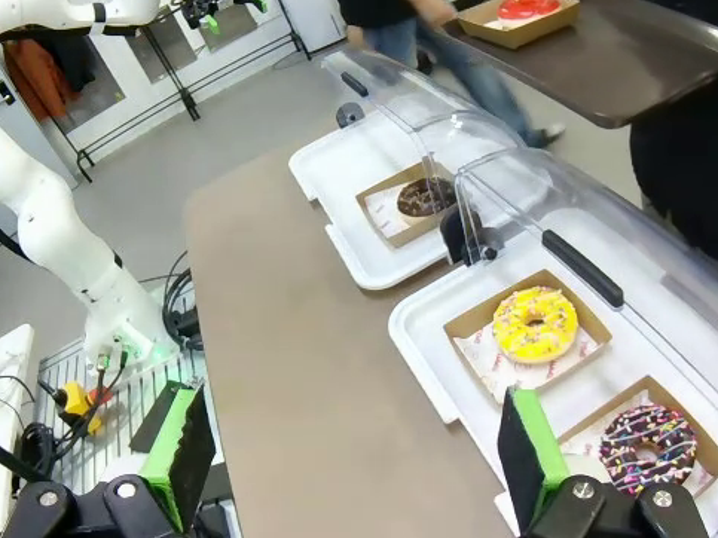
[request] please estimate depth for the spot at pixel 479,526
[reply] approx. 464 mm
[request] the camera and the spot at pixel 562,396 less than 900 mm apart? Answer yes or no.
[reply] yes
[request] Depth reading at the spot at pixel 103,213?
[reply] approx. 3173 mm
